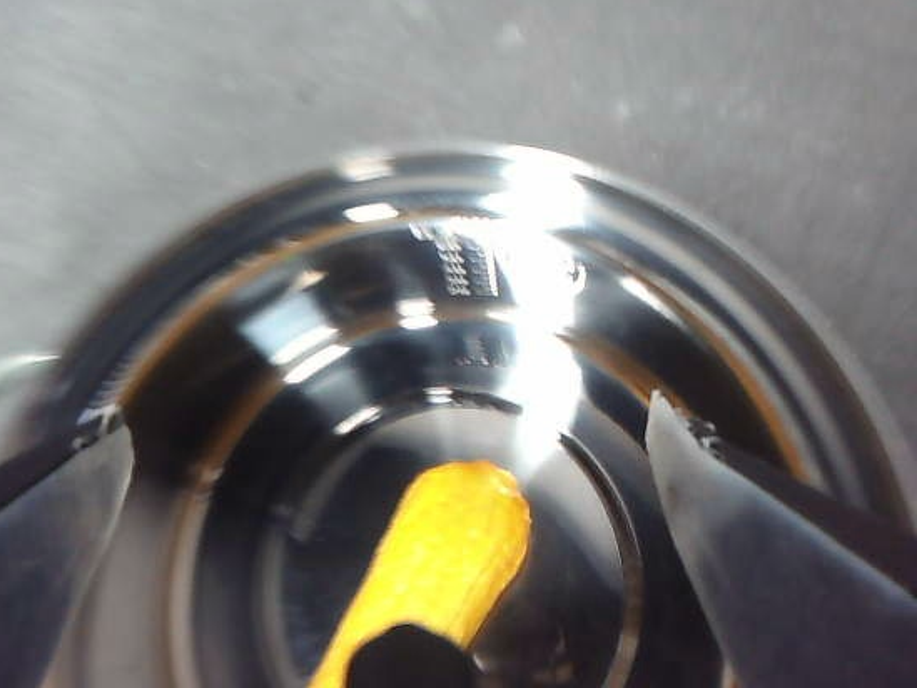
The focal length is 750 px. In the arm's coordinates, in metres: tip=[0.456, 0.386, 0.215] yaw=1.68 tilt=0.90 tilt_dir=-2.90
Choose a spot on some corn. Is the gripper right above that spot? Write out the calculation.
Corn: pixel (450, 546)
Going straight down, the gripper lands at: (450, 546)
Gap right in the picture: about 0.000 m
Gap up in the picture: about 0.000 m
Picture right, in the arm's axes = (cos(yaw), sin(yaw)) = (cos(1.68), sin(1.68)) = (-0.109, 0.994)
Picture up, in the arm's axes = (-sin(yaw), cos(yaw)) = (-0.994, -0.109)
Move = gap right * picture right + gap up * picture up = 0.000 * (-0.109, 0.994) + 0.000 * (-0.994, -0.109) = (0.000, 0.000) m
New position = tip + move = (0.456, 0.386) + (0.000, 0.000) = (0.456, 0.386) m
Length of the move = sqrt(0.000^2 + 0.000^2) = 0.000 m
Lined up (within 0.02 m)? 0.000 < 0.02, so yes
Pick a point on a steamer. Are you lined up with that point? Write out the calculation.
Steamer: pixel (515, 187)
Going straight down, the gripper lands at: (450, 546)
Gap right in the picture: about 0.027 m
Gap up in the picture: about 0.091 m
Picture right, in the arm's axes = (cos(yaw), sin(yaw)) = (cos(1.68), sin(1.68)) = (-0.109, 0.994)
Picture up, in the arm's axes = (-sin(yaw), cos(yaw)) = (-0.994, -0.109)
Move = gap right * picture right + gap up * picture up = 0.027 * (-0.109, 0.994) + 0.091 * (-0.994, -0.109) = (-0.093, 0.017) m
New position = tip + move = (0.456, 0.386) + (-0.093, 0.017) = (0.363, 0.403) m
Length of the move = sqrt((-0.093)^2 + 0.017^2) = 0.095 m
Lined up (within 0.02 m)? 0.095 >= 0.02, so no
